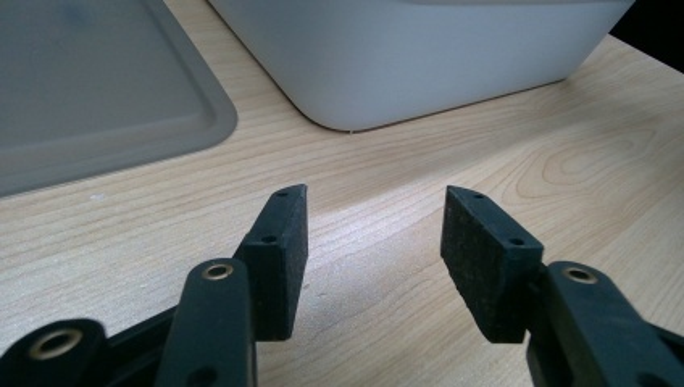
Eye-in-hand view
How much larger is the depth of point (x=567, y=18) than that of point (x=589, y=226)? 4.0 cm
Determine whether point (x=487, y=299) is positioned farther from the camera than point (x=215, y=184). No
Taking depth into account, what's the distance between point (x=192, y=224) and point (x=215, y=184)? 2.2 cm
